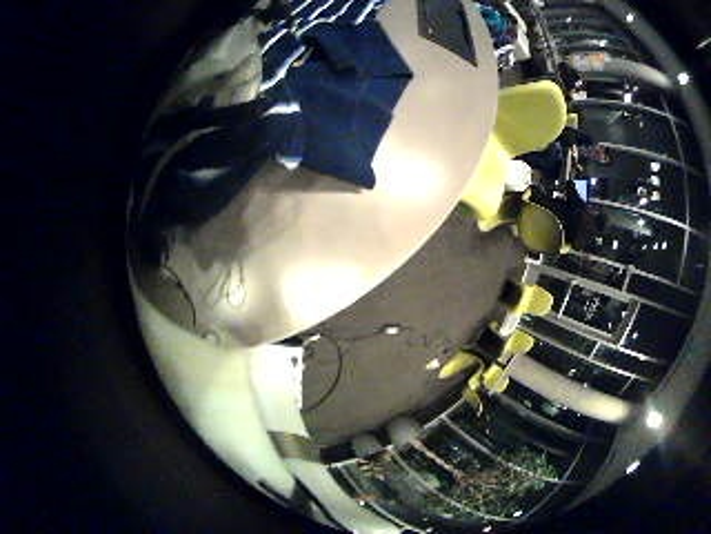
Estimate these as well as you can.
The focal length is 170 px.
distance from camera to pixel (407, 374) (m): 1.5
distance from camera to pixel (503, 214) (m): 1.6
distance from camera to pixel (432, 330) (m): 1.5
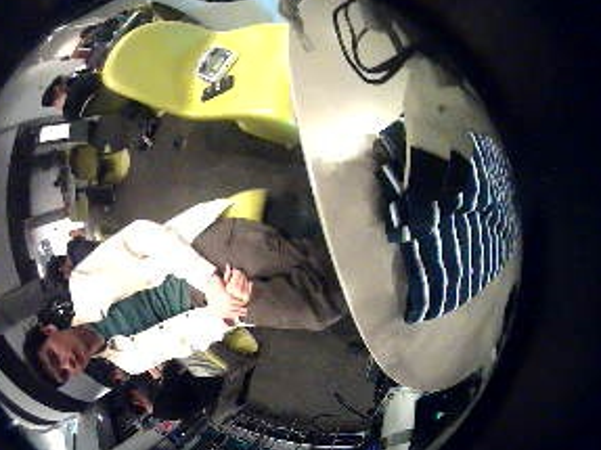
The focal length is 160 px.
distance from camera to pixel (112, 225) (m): 1.3
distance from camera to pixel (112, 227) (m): 1.3
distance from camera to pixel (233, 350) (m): 1.0
